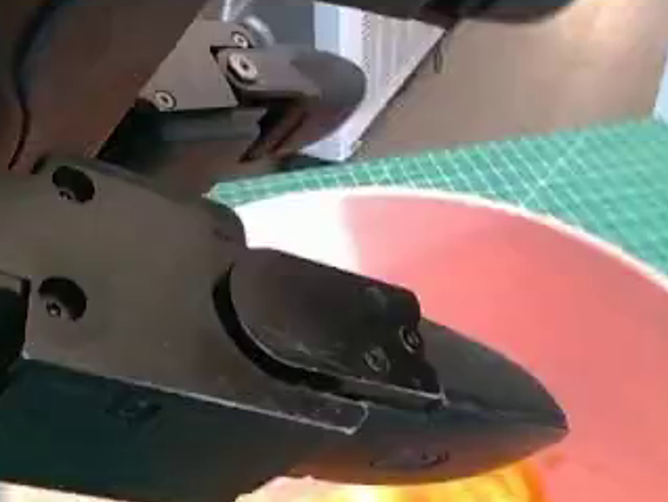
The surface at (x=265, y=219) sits 0.286 meters from the camera.
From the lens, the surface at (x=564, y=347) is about 0.282 meters away.
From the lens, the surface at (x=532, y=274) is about 0.286 meters away.
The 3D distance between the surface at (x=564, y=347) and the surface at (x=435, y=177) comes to 0.212 meters.
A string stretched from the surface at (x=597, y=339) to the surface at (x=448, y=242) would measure 0.058 meters.
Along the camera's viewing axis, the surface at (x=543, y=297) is 0.285 meters out.
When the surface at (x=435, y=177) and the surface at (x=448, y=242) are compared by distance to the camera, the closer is the surface at (x=448, y=242).
